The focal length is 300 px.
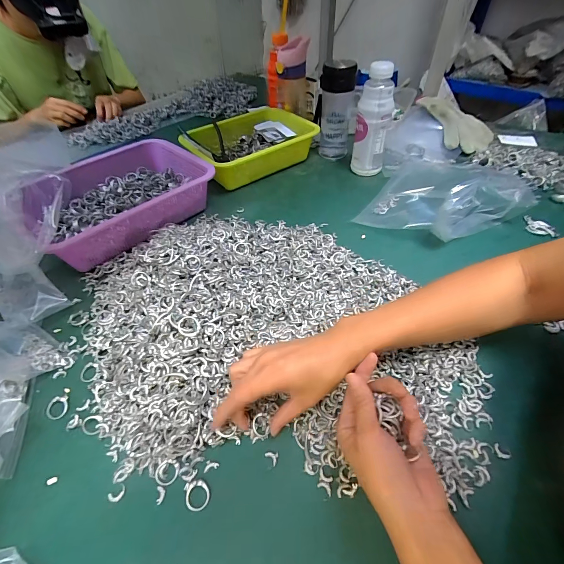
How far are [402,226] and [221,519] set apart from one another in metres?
0.453

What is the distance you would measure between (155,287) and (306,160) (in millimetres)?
502

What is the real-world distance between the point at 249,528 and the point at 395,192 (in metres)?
0.560

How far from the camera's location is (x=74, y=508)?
275 millimetres

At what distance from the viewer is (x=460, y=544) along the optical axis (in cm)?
20.4

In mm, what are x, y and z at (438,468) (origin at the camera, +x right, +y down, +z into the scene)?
(144, 172, 281)

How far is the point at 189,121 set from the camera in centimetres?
87.3

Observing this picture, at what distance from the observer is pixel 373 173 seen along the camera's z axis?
65.1cm

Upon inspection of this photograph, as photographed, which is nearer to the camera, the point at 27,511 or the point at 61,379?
the point at 27,511

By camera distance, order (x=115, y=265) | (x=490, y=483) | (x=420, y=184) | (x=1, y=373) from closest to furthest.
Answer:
(x=490, y=483)
(x=1, y=373)
(x=115, y=265)
(x=420, y=184)

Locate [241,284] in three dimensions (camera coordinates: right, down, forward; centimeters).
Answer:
(-5.3, 0.3, 40.2)

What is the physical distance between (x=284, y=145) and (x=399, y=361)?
46.6cm

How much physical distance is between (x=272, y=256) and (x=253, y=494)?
0.284 metres

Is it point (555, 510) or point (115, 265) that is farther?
point (115, 265)

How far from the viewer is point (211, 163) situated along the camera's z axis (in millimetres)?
547

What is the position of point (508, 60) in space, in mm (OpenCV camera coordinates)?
(1097, -1074, 1476)

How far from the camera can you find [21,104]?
0.890 meters

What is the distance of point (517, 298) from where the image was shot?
0.300 m

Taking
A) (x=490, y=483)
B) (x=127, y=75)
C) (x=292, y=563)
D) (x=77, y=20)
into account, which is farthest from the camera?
(x=127, y=75)

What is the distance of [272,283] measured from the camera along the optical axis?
419mm

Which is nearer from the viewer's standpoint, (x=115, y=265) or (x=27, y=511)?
(x=27, y=511)

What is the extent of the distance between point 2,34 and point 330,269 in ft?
3.530

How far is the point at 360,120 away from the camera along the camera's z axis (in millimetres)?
588
